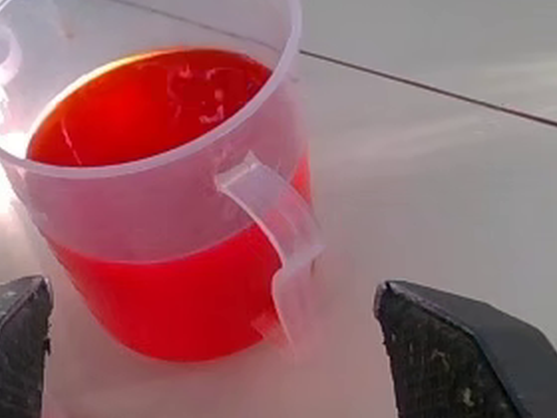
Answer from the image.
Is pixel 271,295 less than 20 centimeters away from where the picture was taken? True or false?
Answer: false
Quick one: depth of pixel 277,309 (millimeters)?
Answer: 242 millimeters
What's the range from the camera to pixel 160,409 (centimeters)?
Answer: 25.2 centimeters
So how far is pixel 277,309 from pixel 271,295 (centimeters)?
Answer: 0.6 centimeters
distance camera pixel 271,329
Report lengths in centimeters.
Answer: 25.6 centimeters
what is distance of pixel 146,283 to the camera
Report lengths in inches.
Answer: 8.6 inches
